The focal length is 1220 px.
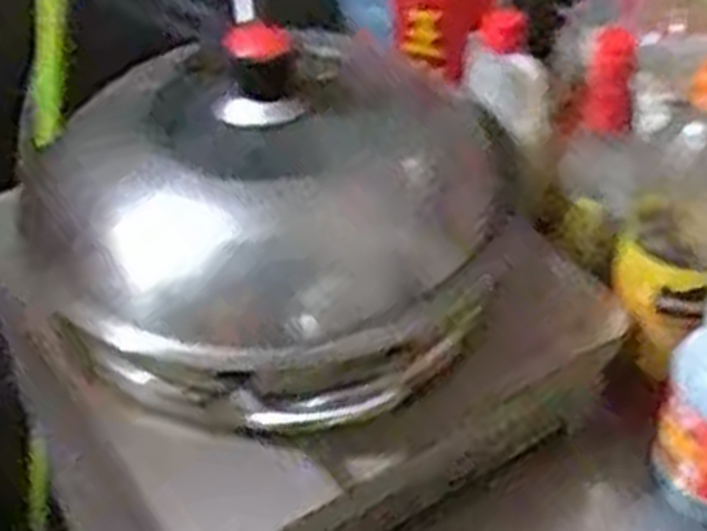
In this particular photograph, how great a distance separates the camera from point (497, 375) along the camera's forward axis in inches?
32.62

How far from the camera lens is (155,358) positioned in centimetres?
75.8

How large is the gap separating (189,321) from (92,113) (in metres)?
0.18

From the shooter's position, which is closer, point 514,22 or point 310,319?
point 310,319

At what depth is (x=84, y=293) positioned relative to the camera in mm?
860

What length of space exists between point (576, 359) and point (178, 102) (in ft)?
1.06

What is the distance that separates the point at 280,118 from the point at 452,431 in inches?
9.27

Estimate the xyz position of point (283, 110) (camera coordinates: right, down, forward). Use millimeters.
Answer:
(-46, -102, 799)

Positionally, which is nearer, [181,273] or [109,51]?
[181,273]

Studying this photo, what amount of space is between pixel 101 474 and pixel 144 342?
147 millimetres

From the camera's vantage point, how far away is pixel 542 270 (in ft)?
2.77

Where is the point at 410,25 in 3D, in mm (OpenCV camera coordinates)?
(45, -188, 948)

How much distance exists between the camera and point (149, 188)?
83.0 centimetres

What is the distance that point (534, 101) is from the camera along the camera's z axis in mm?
932

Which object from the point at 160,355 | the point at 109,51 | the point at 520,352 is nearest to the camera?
the point at 160,355

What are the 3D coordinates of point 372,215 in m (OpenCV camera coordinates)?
(0.011, -0.031, 0.765)

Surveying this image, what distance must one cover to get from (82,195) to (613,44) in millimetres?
389

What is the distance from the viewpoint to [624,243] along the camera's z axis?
847 millimetres

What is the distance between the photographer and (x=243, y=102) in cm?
79.0

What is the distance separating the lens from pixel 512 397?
83.0 centimetres

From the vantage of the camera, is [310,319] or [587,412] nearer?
[310,319]

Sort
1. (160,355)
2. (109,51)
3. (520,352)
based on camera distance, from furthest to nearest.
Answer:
(109,51), (520,352), (160,355)

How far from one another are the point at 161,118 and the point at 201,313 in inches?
5.68
